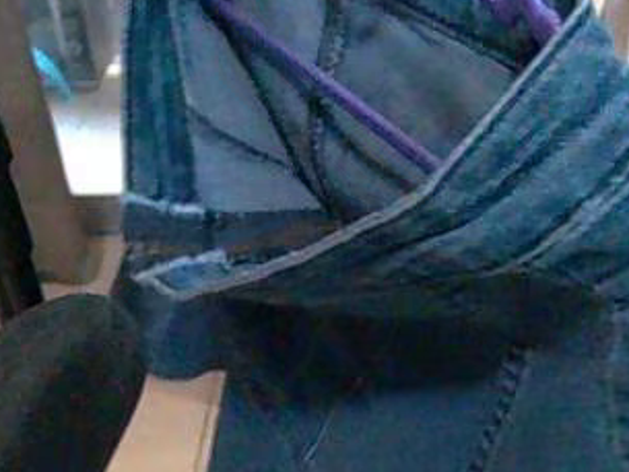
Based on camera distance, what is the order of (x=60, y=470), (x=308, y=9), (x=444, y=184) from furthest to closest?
(x=308, y=9)
(x=444, y=184)
(x=60, y=470)

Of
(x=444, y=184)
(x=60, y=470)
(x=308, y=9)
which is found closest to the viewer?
(x=60, y=470)

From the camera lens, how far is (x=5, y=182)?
332 mm

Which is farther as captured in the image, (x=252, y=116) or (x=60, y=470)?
(x=252, y=116)

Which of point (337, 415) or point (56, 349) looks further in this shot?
point (337, 415)

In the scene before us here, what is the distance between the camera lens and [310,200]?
0.332 meters

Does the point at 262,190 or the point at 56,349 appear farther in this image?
the point at 262,190

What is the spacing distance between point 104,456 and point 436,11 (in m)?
0.225

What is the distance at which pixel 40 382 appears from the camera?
0.075 metres

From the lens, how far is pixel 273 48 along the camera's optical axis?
1.060 ft

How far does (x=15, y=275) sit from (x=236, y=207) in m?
0.098

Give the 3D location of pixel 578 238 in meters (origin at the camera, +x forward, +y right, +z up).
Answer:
(0.199, 0.063, -0.001)

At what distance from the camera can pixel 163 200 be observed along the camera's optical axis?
1.083 feet

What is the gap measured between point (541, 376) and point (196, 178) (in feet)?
0.512

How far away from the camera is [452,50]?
28.1cm

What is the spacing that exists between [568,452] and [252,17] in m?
0.197

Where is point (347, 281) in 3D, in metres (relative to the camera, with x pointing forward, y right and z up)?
(0.224, 0.009, -0.013)

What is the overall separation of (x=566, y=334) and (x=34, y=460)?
0.193m

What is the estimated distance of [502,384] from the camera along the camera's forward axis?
279 millimetres

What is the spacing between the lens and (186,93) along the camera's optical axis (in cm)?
33.9

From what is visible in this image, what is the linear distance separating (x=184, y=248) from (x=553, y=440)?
5.92 inches

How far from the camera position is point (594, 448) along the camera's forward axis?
9.83 inches

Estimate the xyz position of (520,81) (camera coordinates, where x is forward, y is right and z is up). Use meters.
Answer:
(0.193, 0.047, 0.035)
